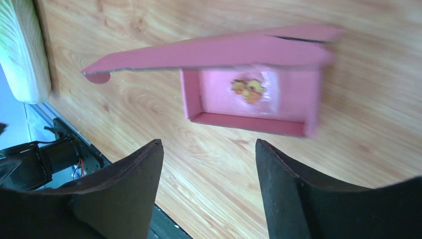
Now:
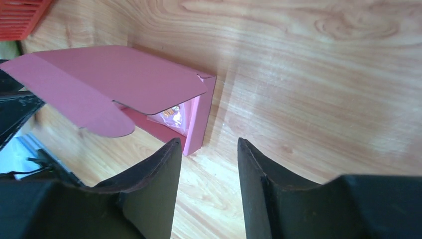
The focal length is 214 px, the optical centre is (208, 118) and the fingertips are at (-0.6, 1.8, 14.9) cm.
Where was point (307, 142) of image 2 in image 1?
[393, 143]
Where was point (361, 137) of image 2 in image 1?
out of view
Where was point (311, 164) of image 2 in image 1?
[395, 168]
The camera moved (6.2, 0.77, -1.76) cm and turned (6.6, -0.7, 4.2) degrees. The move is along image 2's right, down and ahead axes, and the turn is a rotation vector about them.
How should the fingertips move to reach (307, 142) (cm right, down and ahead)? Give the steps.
In image 1: (393, 143)
Lens distortion: small
With the camera's turn undone = (393, 143) rotated by (-6.6, 0.7, -4.2) degrees = (403, 155)
Parallax in x = 403 - 307 = 96 px
Pixels from centre = 403 - 208 = 195 px
Depth = (focal length · move right - pixels from centre · move ahead) / parallax = (214 · 6.2 - 195 · (-1.76)) / 96 = (1326.8 - (-343.2)) / 96 = 1670 / 96 = 17.4 cm
Right of the camera = (x - centre x) · depth / focal length = (307 - 208) · 17.4 / 214 = 8.0 cm
Down from the camera = (y - centre y) · depth / focal length = (142 - 118) · 17.4 / 214 = 2.0 cm
From the fingertips = (right, down, depth) - fingertips = (8.0, 2.0, 17.4) - (-0.6, 1.8, 14.9) = (8.6, 0.2, 2.5) cm
Between the fingers? no
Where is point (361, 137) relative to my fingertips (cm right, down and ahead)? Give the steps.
In image 1: out of view, so can't triangulate
Estimated depth ≈ 14.8 cm
Right of the camera = (x - centre x) · depth / focal length = (361 - 208) · 14.8 / 214 = 10.6 cm
Down from the camera = (y - centre y) · depth / focal length = (137 - 118) · 14.8 / 214 = 1.3 cm
From the fingertips = (right, down, depth) - fingertips = (10.6, 1.3, 14.8) - (-0.6, 1.8, 14.9) = (11.2, -0.5, -0.1) cm
Between the fingers? no
